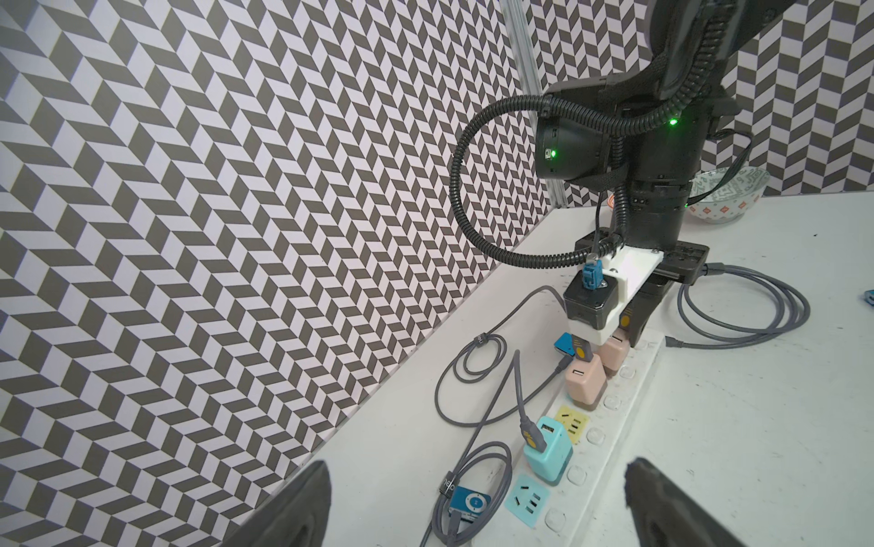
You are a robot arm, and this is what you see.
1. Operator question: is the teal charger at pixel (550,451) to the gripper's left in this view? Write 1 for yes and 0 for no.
0
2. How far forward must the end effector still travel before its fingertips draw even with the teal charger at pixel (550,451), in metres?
Approx. 0.135 m.
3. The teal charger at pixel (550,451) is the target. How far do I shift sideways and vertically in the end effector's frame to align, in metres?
Right: 0.081 m; down: 0.168 m.
